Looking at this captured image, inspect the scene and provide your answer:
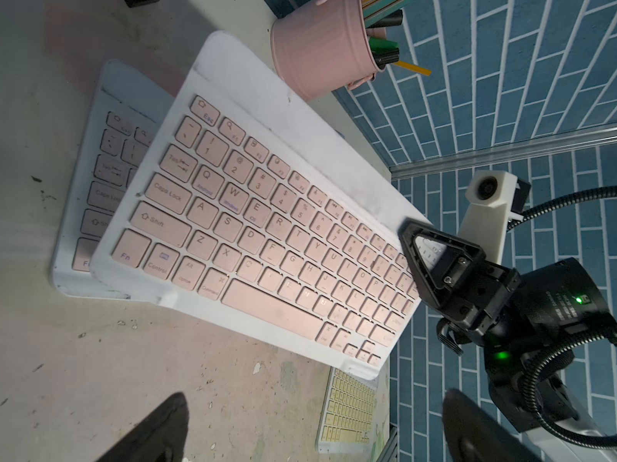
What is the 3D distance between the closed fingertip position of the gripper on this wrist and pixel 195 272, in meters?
0.10

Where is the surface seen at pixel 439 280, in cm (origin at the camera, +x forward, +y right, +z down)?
(21.5, 11.2, 4.1)

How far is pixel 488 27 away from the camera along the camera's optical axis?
15.06 inches

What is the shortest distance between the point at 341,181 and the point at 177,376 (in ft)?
0.64

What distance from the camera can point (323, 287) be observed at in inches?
8.05

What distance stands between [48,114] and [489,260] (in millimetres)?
315

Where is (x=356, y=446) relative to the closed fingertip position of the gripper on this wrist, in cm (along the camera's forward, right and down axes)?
(38.4, 9.1, 33.6)

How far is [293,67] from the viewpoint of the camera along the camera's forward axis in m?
0.33

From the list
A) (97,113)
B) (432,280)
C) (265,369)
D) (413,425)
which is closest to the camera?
(97,113)

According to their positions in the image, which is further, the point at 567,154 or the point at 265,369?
the point at 567,154

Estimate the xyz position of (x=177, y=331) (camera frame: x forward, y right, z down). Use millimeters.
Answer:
(209, -105, 77)

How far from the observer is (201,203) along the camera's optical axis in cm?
15.7

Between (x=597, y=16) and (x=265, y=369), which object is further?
(x=597, y=16)

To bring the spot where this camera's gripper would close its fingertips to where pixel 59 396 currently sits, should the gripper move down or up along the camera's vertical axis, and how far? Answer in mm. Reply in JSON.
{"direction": "down", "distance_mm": 33}

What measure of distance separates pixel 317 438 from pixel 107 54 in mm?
461

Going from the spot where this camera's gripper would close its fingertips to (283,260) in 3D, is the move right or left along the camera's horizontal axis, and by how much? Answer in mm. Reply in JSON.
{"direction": "left", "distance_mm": 21}

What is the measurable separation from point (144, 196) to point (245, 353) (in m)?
0.18

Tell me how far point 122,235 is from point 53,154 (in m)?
0.07

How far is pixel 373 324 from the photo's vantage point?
0.748ft

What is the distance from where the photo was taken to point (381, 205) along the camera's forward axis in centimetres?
21.8

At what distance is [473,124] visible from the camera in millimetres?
604

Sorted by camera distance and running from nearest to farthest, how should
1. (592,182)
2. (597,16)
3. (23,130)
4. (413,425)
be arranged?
(23,130)
(597,16)
(592,182)
(413,425)

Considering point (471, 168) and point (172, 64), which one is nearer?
point (172, 64)

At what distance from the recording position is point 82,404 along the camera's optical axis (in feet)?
0.51

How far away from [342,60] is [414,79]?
0.25m

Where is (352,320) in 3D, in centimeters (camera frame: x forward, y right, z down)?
(21.9, 3.9, 7.3)

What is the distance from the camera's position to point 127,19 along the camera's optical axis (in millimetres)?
194
